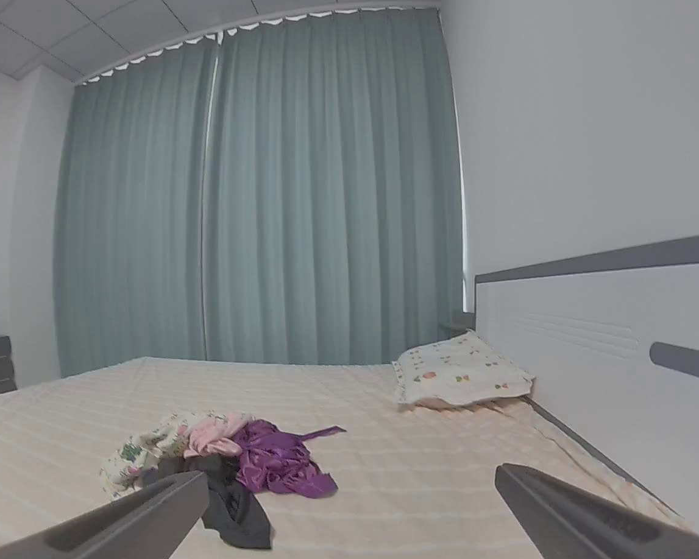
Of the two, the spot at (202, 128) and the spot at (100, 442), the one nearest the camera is the spot at (100, 442).
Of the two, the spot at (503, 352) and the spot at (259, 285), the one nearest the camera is the spot at (503, 352).
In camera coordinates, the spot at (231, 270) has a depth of 2.02 metres.
